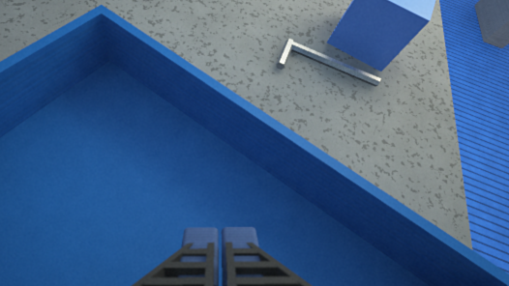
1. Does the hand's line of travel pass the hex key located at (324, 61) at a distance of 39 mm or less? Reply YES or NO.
NO
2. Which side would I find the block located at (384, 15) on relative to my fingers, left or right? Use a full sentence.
To reach the block located at (384, 15), the hand has to go right.
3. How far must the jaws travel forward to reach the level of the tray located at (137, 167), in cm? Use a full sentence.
The axial distance from the jaws to the tray located at (137, 167) is 7.8 cm.
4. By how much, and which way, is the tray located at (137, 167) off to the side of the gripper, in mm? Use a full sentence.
The left/right gap between the gripper fingers and the tray located at (137, 167) measures 45 mm to the left.
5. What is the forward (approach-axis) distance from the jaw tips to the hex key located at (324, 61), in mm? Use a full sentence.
Measured along the approach axis, the fingertips are short of the hex key located at (324, 61) by 171 mm.
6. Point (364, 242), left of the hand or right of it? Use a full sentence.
Point (364, 242) is positioned to the gripper's right.
